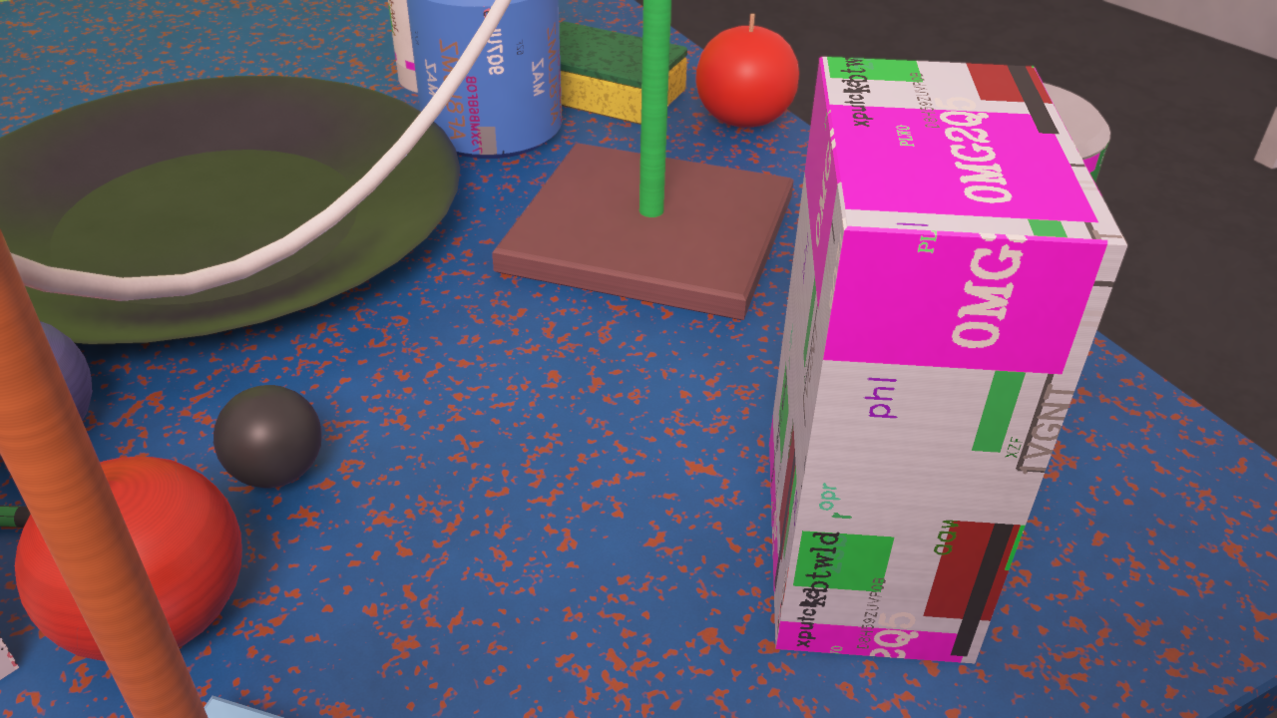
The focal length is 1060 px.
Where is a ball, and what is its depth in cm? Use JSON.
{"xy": [267, 436], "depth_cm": 39.1}
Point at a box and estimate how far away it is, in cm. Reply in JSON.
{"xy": [926, 350], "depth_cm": 27.6}
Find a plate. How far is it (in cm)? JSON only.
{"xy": [215, 197], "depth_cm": 57.9}
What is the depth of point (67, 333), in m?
0.454
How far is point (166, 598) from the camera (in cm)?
32.4
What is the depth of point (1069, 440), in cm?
44.5
